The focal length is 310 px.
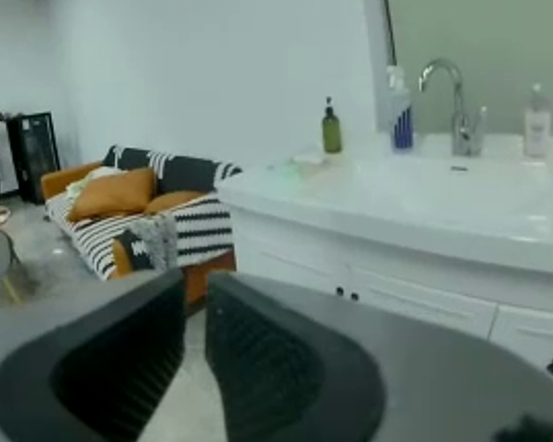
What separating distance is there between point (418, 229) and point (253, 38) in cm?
98.2

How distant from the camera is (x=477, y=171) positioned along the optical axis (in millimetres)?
734

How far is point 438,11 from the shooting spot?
32.93 inches

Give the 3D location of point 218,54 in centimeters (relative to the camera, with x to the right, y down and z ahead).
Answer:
(-23.9, -74.1, 123.6)

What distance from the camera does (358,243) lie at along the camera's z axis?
64.3 cm

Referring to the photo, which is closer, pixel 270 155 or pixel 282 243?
pixel 282 243

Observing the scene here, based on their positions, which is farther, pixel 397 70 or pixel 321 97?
pixel 321 97

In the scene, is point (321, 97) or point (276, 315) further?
point (321, 97)

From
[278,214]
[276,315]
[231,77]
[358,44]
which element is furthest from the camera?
[231,77]

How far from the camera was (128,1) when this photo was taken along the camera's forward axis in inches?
58.11

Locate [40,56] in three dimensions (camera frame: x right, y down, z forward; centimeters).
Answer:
(-276.8, -180.0, 257.5)

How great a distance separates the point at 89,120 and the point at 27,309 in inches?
122.59

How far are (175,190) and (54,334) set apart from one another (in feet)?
5.516

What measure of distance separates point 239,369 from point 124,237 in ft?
3.494

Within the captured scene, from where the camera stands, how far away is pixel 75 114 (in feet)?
8.954

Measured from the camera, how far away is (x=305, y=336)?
81 mm

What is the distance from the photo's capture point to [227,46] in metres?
1.192

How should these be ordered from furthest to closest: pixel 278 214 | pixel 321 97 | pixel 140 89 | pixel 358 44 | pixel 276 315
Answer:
pixel 140 89
pixel 321 97
pixel 358 44
pixel 278 214
pixel 276 315

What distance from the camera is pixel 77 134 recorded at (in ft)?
9.393

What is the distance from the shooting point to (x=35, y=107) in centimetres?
270.9

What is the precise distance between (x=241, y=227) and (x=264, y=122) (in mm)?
590

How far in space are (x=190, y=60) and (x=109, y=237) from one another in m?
0.984

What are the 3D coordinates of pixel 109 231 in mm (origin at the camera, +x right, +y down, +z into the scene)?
(-818, 90, 1441)
